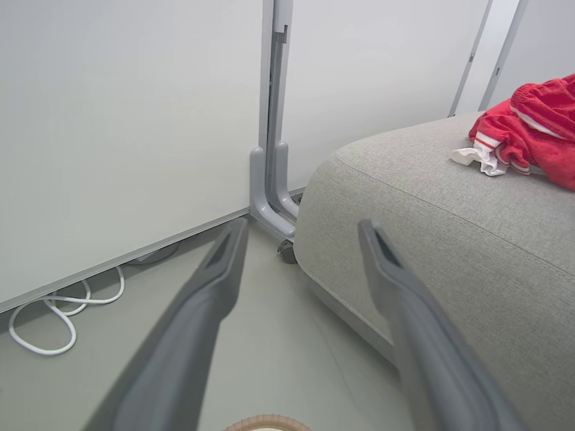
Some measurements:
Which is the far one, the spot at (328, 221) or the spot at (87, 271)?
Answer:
spot at (87, 271)
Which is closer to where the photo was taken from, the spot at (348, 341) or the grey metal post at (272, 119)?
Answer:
spot at (348, 341)
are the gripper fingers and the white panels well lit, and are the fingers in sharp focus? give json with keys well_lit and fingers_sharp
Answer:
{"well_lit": true, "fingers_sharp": false}
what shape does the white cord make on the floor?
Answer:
loose, curvy loops
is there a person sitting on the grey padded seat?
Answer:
no, nobody's there
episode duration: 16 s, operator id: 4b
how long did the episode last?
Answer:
the episode lasted 16 s.
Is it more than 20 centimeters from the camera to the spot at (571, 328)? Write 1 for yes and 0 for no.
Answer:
1
